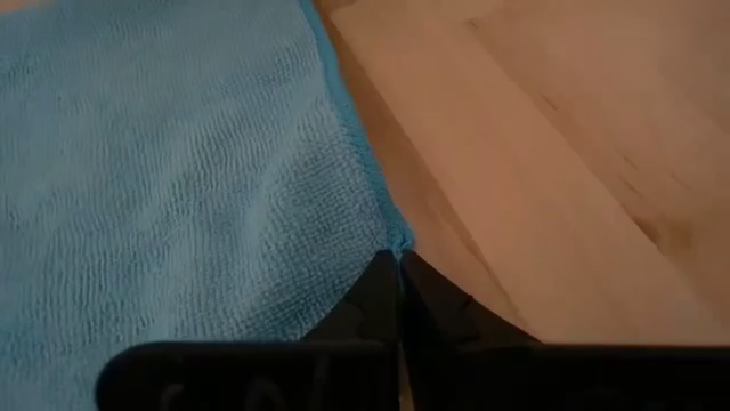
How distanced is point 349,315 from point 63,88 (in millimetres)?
158

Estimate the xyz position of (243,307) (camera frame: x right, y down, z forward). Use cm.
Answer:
(-3.8, 3.0, 11.2)

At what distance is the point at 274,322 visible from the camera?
0.111 m

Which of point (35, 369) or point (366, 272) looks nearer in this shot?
point (366, 272)

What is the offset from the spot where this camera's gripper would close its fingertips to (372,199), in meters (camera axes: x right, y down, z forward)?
(-0.009, -0.022, 0.009)

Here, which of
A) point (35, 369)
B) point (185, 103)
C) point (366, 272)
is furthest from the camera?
point (185, 103)

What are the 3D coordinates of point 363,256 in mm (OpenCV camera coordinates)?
(-1, 14, 114)

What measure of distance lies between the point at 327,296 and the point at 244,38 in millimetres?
108

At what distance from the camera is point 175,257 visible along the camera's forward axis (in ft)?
0.400

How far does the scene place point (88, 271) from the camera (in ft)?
0.403

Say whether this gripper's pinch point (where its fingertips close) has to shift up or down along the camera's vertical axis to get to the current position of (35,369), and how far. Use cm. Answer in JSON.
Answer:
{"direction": "down", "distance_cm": 3.0}

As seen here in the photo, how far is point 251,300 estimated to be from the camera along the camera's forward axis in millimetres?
113

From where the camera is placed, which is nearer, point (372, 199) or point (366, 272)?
point (366, 272)

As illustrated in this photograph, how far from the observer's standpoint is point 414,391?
0.083 meters

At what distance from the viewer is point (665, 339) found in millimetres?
100

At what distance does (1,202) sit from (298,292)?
115 mm

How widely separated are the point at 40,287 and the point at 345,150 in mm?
111

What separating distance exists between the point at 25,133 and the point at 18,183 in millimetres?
21

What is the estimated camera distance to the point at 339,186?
4.80 inches

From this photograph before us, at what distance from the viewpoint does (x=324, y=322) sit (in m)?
0.064

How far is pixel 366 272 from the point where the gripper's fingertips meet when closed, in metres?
0.024

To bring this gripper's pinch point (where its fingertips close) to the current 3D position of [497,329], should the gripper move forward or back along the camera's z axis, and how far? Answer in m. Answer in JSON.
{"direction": "back", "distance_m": 0.047}

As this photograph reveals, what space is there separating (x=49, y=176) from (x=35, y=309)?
0.048 m

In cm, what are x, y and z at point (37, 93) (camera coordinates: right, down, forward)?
(-13.2, -4.6, 14.5)

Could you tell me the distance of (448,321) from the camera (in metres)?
0.065

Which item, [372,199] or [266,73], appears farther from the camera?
[266,73]

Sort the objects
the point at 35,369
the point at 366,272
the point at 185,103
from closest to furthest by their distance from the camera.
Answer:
the point at 366,272, the point at 35,369, the point at 185,103
